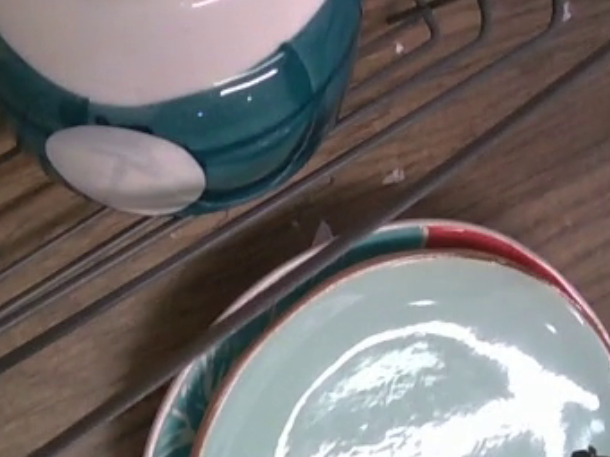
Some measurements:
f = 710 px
Between the surface at column 113, row 368 and the surface at column 374, row 425, the distance is 3.9in.
Measured point to point, the surface at column 148, row 432 and the surface at column 510, row 219 are 7.0in apart.
The distance between the lens and the surface at column 282, row 77 is 6.7in.
The surface at column 148, row 432 lies at roughly 10.0in from the camera.
The distance between the lens and the surface at column 246, row 262 is 10.6in.
